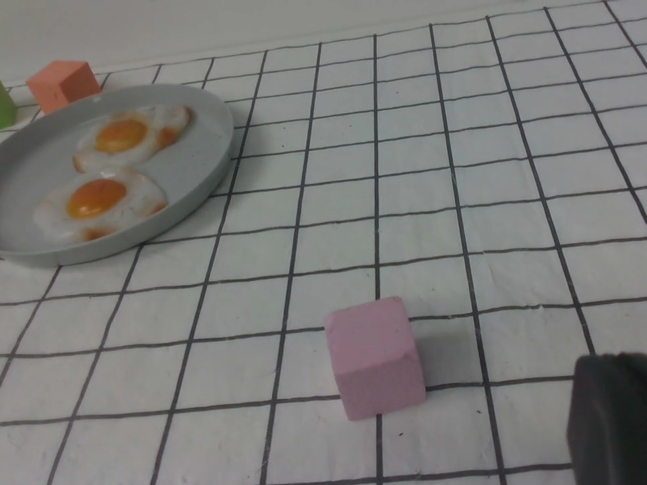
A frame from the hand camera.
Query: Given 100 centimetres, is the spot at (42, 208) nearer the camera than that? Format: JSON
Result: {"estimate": true}
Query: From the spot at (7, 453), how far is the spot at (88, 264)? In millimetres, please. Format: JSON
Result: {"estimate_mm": 123}
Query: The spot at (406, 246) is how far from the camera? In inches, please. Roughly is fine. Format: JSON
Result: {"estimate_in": 13}
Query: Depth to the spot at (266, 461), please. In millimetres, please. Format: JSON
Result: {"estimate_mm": 260}
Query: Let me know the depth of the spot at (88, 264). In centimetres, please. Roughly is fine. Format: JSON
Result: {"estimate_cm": 38}
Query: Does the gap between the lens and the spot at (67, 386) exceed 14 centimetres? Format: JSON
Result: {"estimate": true}
